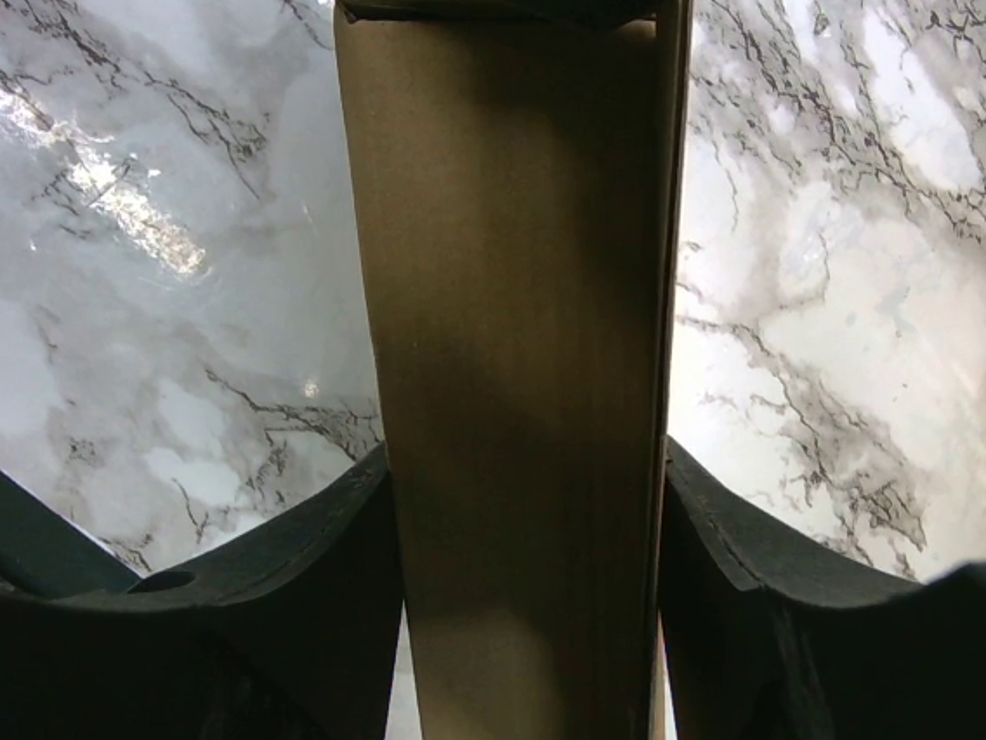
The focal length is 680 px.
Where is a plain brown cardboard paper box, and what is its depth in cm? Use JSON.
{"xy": [514, 139], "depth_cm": 10.1}
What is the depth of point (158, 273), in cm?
18.8
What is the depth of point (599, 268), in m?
0.107
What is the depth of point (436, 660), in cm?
13.1
